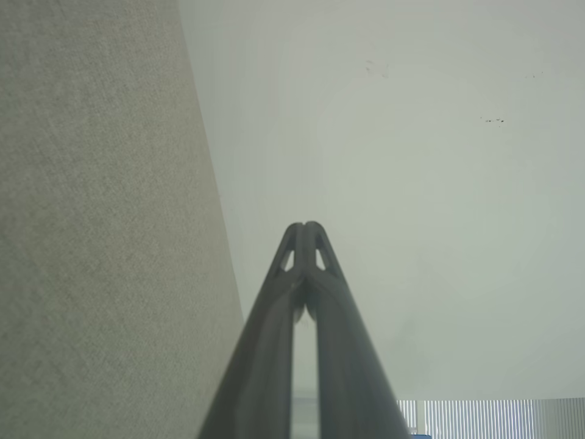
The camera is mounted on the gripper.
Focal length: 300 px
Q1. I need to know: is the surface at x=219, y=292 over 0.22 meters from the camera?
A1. yes

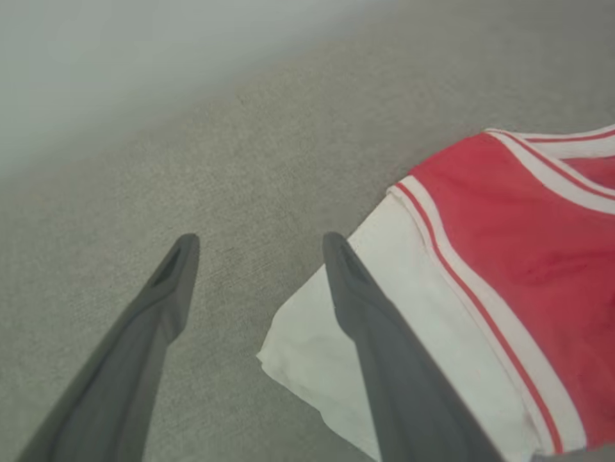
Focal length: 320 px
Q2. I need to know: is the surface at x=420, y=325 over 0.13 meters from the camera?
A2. yes

